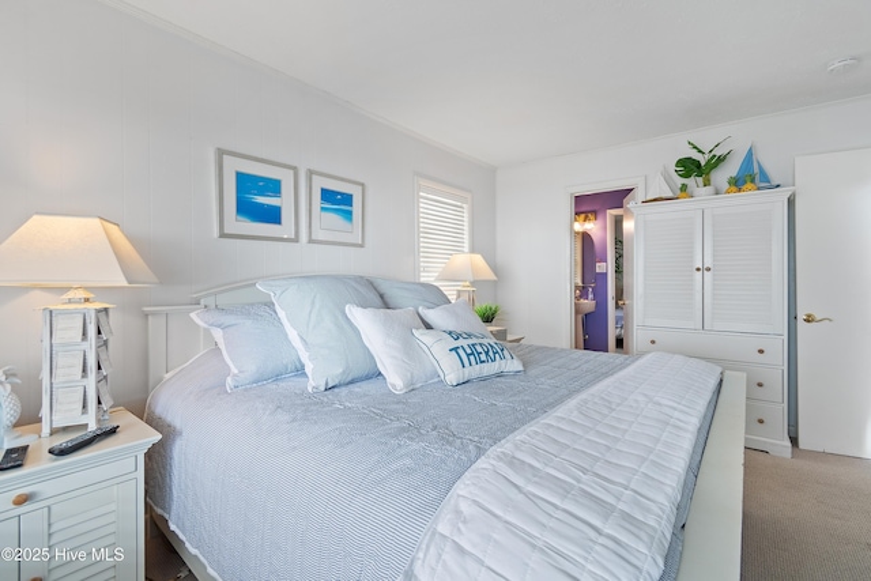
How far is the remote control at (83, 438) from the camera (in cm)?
125.9
